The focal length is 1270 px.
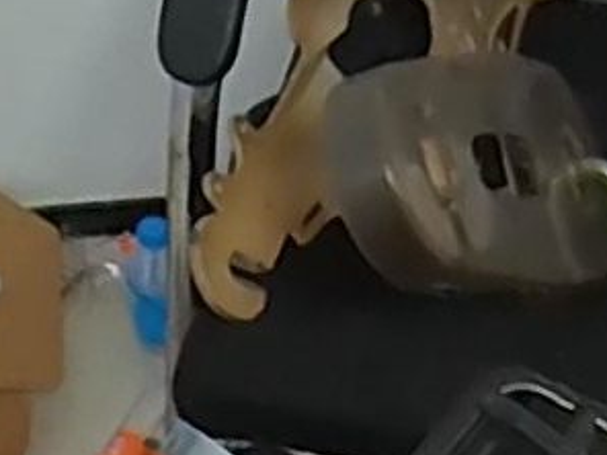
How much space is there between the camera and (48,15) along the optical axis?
1.214 meters

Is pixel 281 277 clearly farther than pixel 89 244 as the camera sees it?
No

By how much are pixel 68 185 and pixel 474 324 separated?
0.655 metres

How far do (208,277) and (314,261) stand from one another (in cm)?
11.8

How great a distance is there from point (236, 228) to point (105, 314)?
0.715 metres

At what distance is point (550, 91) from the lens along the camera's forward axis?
76.5 cm

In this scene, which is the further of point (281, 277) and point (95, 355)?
point (95, 355)

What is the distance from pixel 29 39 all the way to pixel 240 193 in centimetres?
63.0

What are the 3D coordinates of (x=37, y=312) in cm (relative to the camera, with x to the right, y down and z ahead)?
(-25.6, 8.3, 123.9)

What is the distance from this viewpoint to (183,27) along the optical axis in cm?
69.9

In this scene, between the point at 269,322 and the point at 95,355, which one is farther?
the point at 95,355

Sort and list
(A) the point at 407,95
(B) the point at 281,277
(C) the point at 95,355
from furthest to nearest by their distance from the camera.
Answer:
(C) the point at 95,355 → (B) the point at 281,277 → (A) the point at 407,95

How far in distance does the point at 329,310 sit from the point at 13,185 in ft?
2.173

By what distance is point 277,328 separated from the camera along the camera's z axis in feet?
2.406

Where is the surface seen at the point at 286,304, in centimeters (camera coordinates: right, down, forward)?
(-1.0, 4.5, 73.5)

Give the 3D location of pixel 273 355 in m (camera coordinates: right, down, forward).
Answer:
(-0.017, 0.074, 0.735)

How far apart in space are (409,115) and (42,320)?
2.396 feet

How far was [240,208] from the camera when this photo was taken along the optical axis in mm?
655

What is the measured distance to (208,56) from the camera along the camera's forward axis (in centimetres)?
70.4

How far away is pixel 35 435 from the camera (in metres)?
1.205

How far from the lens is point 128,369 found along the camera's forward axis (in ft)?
4.161

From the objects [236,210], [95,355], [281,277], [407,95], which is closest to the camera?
[407,95]

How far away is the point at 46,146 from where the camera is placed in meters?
1.299
